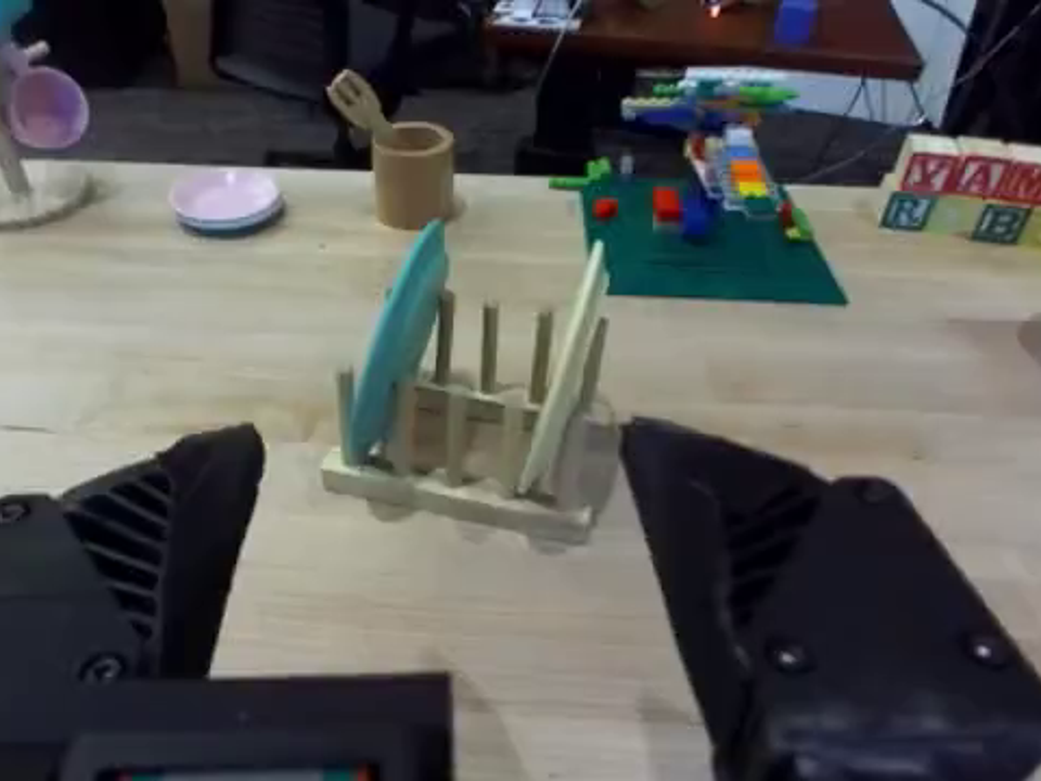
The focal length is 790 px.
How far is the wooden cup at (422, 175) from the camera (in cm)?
55.7
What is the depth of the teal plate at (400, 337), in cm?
33.8
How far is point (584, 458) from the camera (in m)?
0.39
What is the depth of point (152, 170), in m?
0.65
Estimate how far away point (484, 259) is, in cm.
54.1
